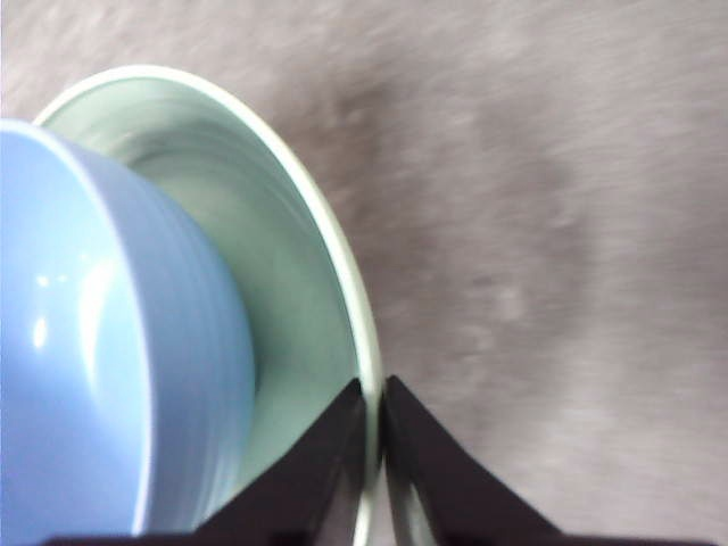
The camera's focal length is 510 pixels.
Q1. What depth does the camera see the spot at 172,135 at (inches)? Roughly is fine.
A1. I'd estimate 7 in.

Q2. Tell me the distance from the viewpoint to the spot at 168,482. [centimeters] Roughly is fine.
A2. Depth: 14 cm.

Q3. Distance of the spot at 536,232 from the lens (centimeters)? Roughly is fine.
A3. That's 20 cm.

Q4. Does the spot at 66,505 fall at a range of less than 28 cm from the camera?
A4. yep

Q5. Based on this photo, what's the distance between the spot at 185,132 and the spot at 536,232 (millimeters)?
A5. About 133 mm, straight-line.

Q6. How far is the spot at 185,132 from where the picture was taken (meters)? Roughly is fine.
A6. Roughly 0.18 m.

